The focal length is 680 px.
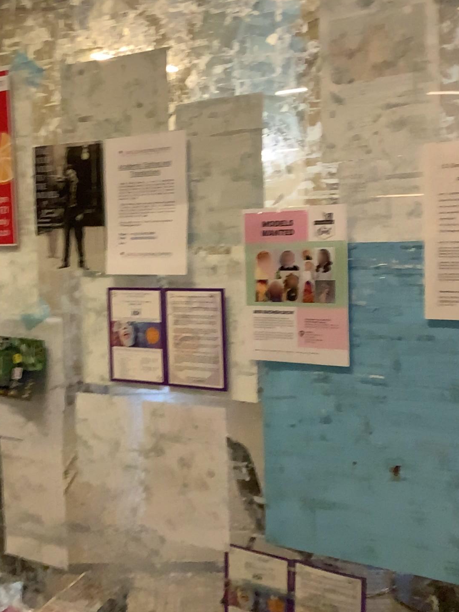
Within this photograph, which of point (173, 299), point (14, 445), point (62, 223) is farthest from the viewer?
point (14, 445)

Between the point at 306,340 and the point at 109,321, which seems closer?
the point at 306,340

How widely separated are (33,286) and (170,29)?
2.24 ft

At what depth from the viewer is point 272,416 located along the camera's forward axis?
4.46 ft

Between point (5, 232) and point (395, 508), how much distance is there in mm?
1083

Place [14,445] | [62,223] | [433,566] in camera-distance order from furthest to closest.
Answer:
[14,445] → [62,223] → [433,566]

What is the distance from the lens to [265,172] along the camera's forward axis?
131cm

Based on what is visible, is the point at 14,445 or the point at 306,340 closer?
the point at 306,340

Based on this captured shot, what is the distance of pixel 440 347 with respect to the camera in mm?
1203

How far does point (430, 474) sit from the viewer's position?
4.05ft

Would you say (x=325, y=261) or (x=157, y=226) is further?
(x=157, y=226)

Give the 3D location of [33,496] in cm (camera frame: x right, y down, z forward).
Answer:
(-49, 48, 170)

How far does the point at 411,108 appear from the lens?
1.18 metres

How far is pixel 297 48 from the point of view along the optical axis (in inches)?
49.6

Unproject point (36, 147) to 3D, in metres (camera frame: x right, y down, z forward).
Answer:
(-0.46, -0.38, 1.58)

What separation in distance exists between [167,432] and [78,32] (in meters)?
0.92

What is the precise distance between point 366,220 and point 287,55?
1.15 ft

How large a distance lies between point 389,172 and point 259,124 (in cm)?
28

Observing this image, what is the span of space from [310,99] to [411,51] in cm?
20

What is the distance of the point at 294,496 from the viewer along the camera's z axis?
1.36 meters

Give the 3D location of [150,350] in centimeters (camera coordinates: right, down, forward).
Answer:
(-17, 9, 146)

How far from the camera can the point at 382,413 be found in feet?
4.13

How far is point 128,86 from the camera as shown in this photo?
57.1 inches
